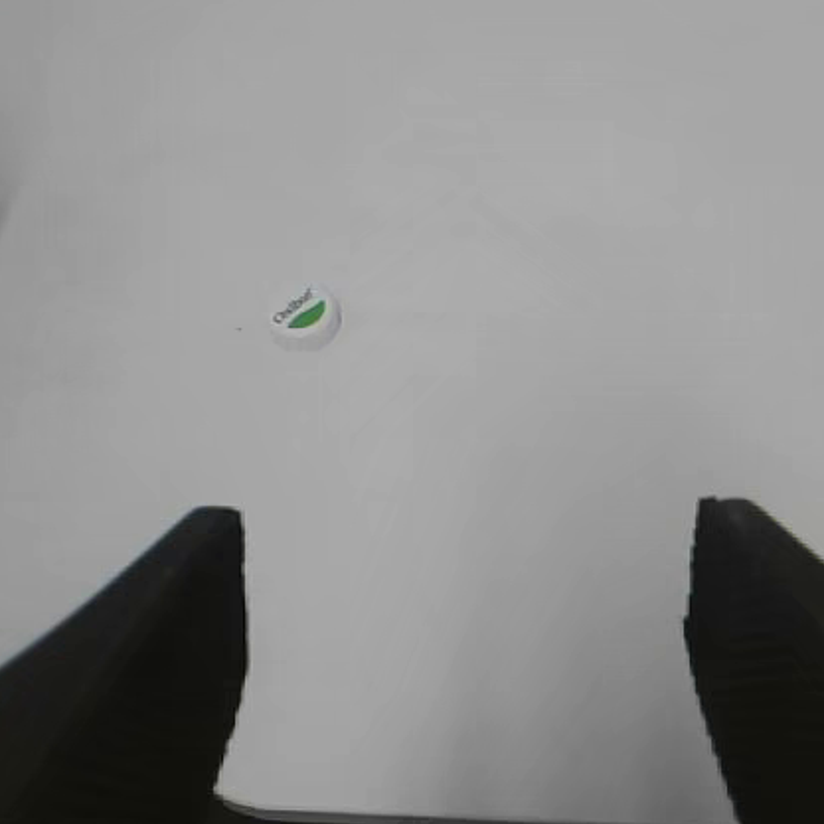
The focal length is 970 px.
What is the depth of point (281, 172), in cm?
49.3
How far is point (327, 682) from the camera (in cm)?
33.8
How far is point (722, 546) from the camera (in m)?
0.10
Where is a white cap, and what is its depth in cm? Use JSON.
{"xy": [303, 309], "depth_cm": 42.8}
